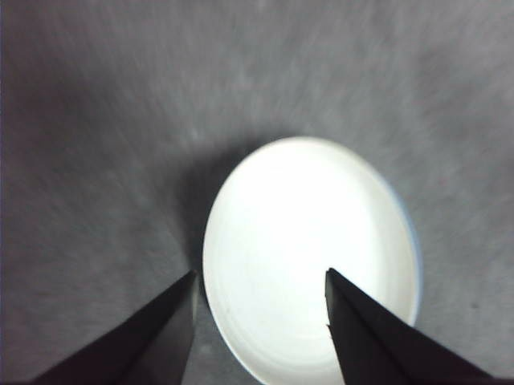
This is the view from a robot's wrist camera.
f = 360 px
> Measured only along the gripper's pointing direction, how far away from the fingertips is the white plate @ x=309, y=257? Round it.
~17 centimeters
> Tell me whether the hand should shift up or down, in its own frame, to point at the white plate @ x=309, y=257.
Down
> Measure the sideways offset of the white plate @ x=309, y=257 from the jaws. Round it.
Right: 4 centimeters
